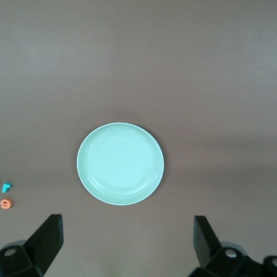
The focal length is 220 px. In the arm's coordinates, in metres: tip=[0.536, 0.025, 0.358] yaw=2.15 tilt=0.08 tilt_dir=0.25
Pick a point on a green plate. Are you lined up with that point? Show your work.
Green plate: pixel (120, 164)
Going straight down, the gripper lands at: (142, 136)
Gap right in the image: about -0.053 m
Gap up in the image: about -0.070 m
Image right, in the arm's axes = (cos(yaw), sin(yaw)) = (cos(2.15), sin(2.15)) = (-0.547, 0.837)
Image up, in the arm's axes = (-sin(yaw), cos(yaw)) = (-0.837, -0.547)
Move = gap right * image right + gap up * image up = -0.053 * (-0.547, 0.837) + (-0.070) * (-0.837, -0.547) = (0.088, -0.006) m
Goal = tip + move = (0.536, 0.025) + (0.088, -0.006) = (0.624, 0.019) m
Distance to move = sqrt(0.088^2 + (-0.006)^2) = 0.088 m
Lined up (within 0.02 m)? 0.088 >= 0.02, so no
